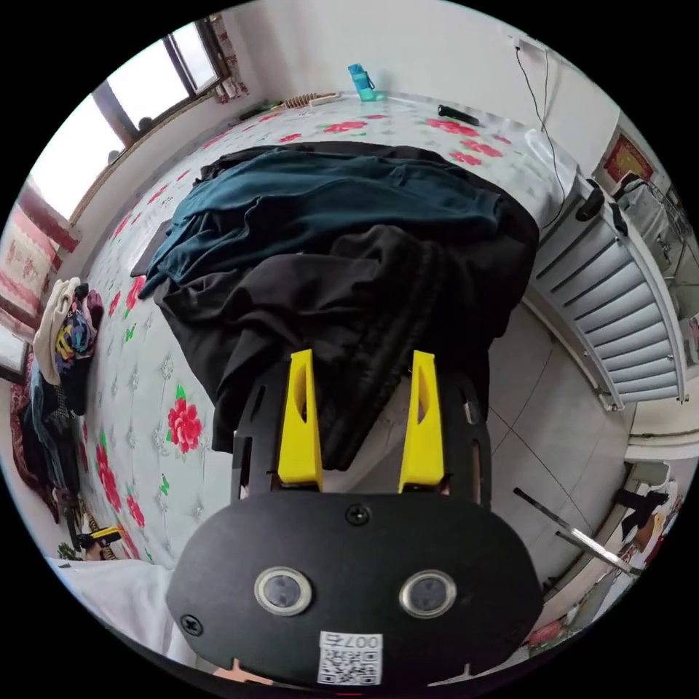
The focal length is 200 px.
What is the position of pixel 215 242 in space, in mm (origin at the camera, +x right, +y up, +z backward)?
(-225, 189, -267)

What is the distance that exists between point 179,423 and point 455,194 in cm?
58.6

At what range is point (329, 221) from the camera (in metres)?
0.237

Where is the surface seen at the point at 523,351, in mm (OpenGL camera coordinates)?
(1098, 27, -1018)

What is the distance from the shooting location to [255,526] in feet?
0.132

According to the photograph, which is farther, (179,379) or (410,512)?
(179,379)

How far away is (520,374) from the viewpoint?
1009 mm

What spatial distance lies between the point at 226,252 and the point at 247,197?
99 millimetres

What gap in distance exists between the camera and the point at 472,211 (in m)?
0.231

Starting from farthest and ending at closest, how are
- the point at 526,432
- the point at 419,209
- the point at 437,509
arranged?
the point at 526,432 > the point at 419,209 > the point at 437,509

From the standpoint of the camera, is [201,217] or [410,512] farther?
[201,217]

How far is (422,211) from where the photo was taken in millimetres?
232

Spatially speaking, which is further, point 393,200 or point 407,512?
point 393,200

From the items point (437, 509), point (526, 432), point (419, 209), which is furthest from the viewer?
point (526, 432)

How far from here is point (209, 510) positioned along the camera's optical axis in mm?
208

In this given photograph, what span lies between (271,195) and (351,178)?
12.1 cm

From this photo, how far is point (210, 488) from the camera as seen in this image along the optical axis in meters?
0.220

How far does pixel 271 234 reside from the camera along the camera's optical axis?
0.256 metres

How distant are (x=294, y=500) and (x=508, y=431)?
1.421m

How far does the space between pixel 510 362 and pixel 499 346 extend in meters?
0.119

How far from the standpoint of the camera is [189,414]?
25.6 centimetres

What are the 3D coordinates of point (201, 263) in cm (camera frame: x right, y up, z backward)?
(-24.4, 15.1, -26.2)

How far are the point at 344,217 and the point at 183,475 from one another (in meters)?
0.467
